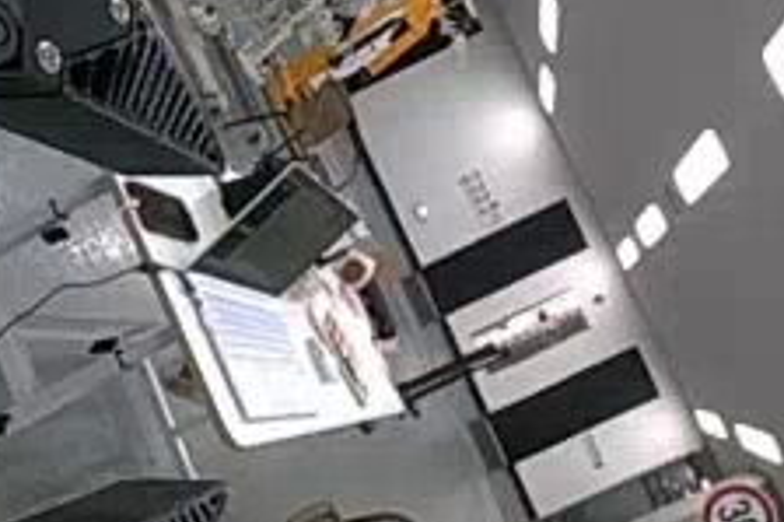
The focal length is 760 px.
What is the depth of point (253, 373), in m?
1.179
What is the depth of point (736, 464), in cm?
882.3
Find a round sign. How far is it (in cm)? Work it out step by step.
Pixel: (740, 520)
Opposite edges: (705, 518), (778, 518)
Apparent size = 778 - 705 = 73 px
Actual size ≈ 44.7 cm
Depth = focal length · actual size / apparent size = 760 · 44.7 / 73 = 465.4 cm
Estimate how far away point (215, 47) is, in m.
5.012
